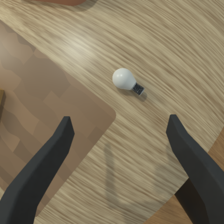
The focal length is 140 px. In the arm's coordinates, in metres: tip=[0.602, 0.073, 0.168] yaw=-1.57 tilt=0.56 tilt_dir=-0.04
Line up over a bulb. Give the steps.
Bulb: at (126, 81)
Where the gripper would land: (118, 117)
Gap right in the image ≈ 0.010 m
Gap up in the image ≈ 0.044 m
Image right, in the arm's axes = (cos(yaw), sin(yaw)) = (cos(-1.57), sin(-1.57)) = (0.001, -1.000)
Image up, in the arm's axes = (-sin(yaw), cos(yaw)) = (1.000, 0.001)
Move = gap right × image right + gap up × image up = 0.010 × (0.001, -1.000) + 0.044 × (1.000, 0.001) = (0.044, -0.010) m
New position = tip + move = (0.602, 0.073) + (0.044, -0.010) = (0.646, 0.063) m
Length of the move = √(0.044² + (-0.010)²) = 0.045 m
Lined up before the move (within 0.02 m)? 0.045 ≥ 0.02, so no
